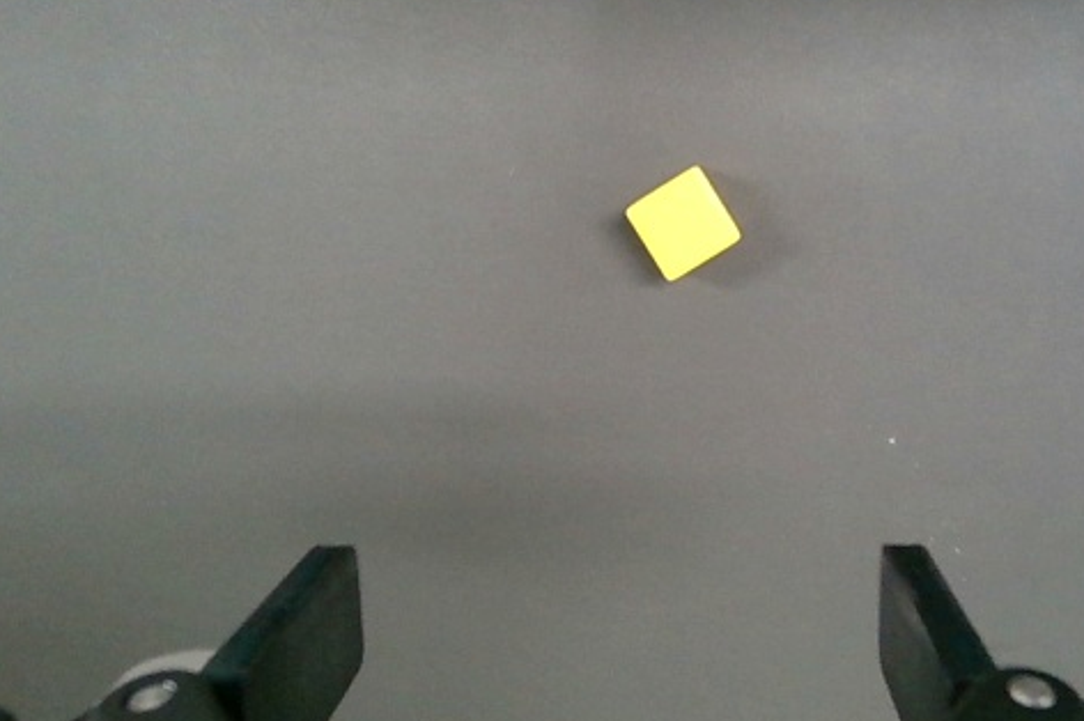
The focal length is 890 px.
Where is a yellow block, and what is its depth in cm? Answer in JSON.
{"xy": [683, 223], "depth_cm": 51.5}
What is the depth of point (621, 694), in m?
0.605
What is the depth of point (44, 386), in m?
0.597
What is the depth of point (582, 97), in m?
0.559
